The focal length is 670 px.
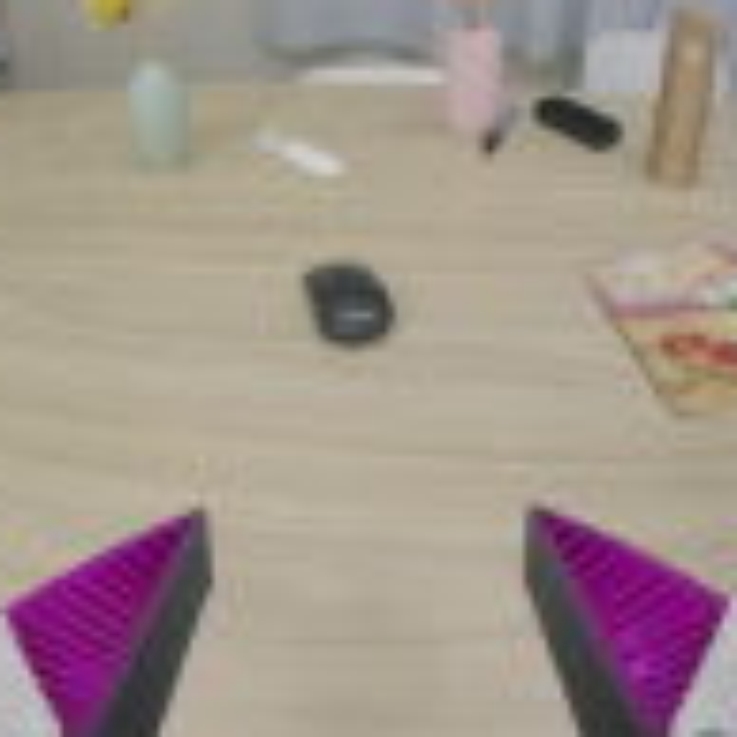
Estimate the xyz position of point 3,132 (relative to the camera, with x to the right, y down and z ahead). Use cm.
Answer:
(-56.3, -34.1, 86.2)

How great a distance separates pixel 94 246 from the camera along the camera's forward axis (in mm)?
627

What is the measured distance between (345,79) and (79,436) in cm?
74.1

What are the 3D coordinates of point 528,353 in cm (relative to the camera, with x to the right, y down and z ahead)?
(12.5, -1.0, 51.6)

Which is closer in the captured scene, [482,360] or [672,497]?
[672,497]

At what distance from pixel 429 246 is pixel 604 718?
557 millimetres

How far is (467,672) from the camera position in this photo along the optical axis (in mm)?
332

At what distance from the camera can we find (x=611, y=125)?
2.521 ft

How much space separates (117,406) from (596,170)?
0.59 m

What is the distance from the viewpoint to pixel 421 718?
1.027 ft

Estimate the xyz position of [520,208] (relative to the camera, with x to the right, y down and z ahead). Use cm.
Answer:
(16.1, -16.6, 67.6)

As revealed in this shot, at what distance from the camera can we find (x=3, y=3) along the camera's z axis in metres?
1.22

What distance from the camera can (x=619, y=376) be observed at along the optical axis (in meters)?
0.49

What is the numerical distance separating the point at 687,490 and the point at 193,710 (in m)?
0.34

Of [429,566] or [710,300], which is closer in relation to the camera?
[429,566]

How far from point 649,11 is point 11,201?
1.28 metres

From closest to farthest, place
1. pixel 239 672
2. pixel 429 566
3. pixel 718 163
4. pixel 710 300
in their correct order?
pixel 239 672, pixel 429 566, pixel 710 300, pixel 718 163

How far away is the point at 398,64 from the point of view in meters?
1.32

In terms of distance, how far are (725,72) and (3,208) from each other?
143.7cm

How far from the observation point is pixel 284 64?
134.4 centimetres

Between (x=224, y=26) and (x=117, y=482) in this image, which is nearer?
(x=117, y=482)

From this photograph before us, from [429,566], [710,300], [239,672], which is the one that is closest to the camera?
[239,672]

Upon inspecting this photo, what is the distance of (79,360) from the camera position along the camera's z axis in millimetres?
507
